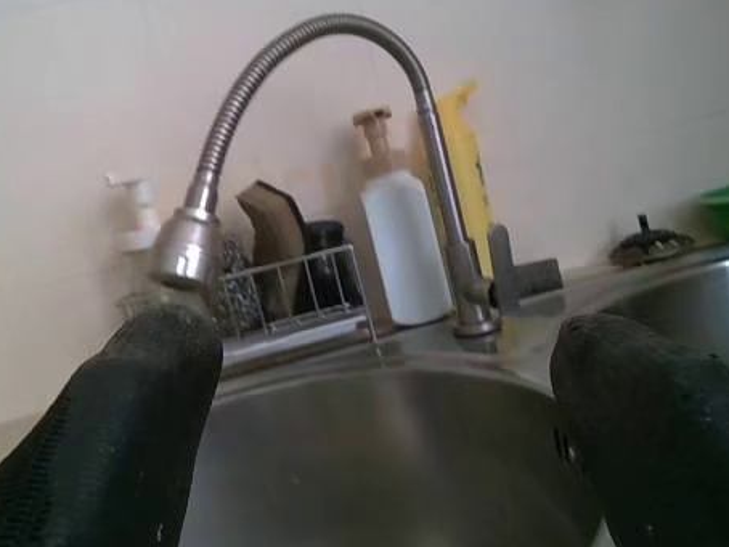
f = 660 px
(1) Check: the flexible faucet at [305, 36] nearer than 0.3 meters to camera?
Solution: no
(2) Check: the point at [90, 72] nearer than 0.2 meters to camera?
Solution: no
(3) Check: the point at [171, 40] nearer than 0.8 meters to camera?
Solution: yes
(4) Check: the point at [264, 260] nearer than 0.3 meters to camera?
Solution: no
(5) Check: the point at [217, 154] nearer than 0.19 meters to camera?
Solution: no
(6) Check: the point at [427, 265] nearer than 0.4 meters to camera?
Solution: no
